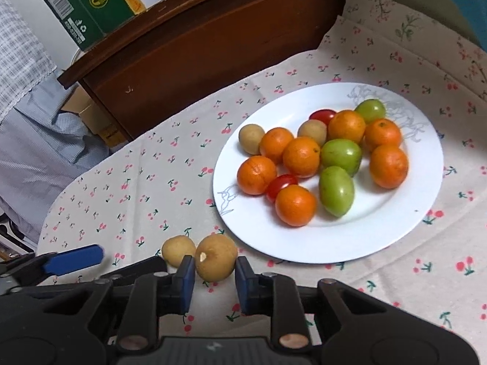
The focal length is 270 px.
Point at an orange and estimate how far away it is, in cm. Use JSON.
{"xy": [295, 204], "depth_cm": 17.9}
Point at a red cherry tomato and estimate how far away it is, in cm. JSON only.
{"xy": [323, 115], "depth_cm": 22.7}
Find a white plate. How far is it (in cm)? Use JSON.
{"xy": [380, 217], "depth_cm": 15.9}
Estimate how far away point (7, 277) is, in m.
0.149
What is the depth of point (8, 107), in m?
0.487
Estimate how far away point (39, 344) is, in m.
0.048
